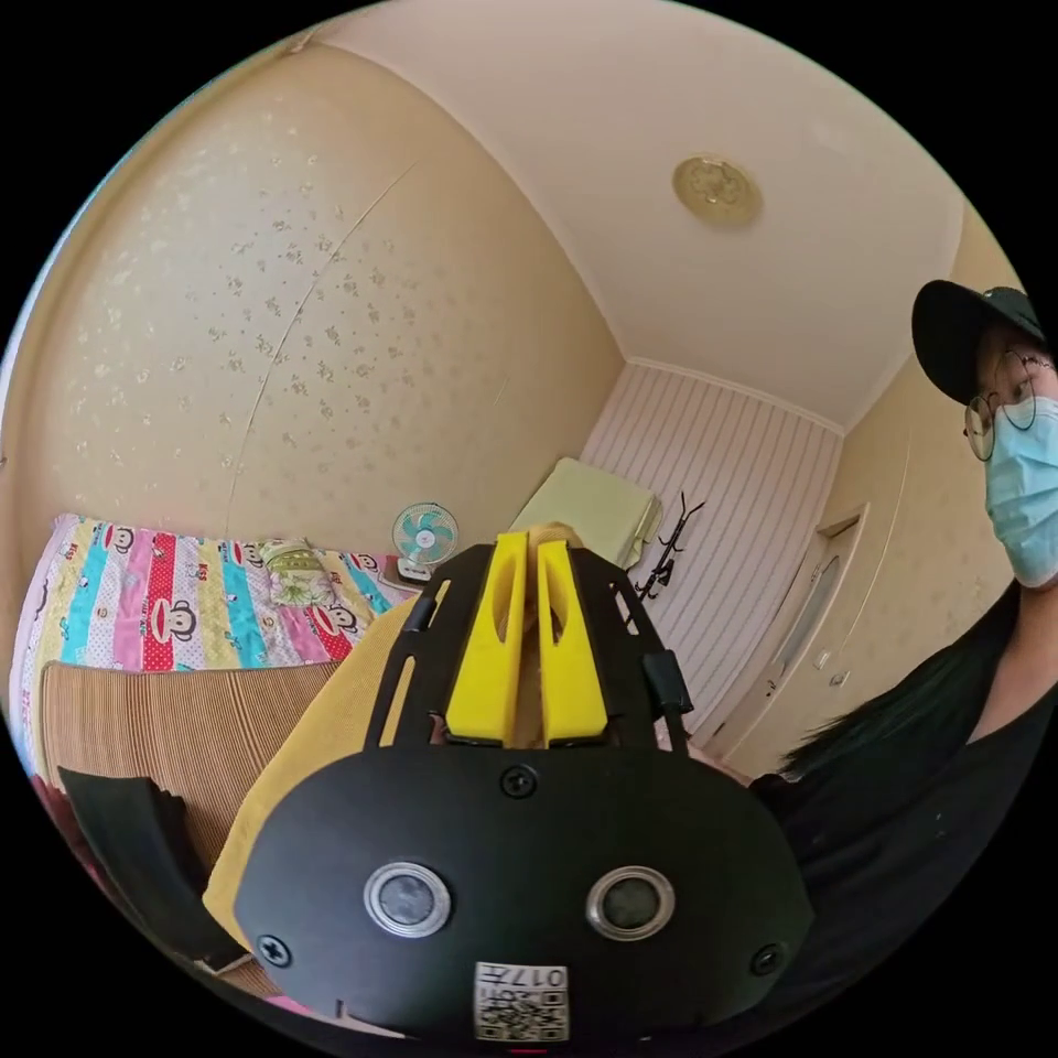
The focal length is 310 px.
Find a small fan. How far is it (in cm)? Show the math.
Pixel: (424, 535)
Edge pixels: (393, 543), (455, 543)
Span in pixels = 455 − 393 = 62 px
Physical span ≈ 34.5 cm
Depth = focal length × physical span / span in pixels = 310 × 34.5 / 62 = 172.5 cm
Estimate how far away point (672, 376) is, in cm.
247.4
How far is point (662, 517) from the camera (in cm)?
245.1
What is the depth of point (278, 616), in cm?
91.0
